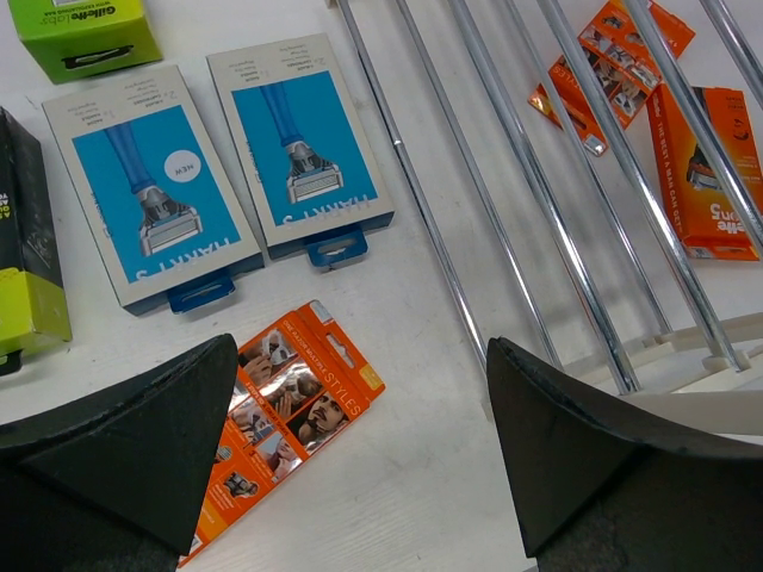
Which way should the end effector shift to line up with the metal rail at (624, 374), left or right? right
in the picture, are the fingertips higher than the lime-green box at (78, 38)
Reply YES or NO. NO.
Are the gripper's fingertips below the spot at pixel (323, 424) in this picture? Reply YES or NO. NO.
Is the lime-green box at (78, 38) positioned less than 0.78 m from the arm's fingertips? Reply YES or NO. YES.
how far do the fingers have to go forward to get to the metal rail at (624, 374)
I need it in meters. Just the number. 0.034
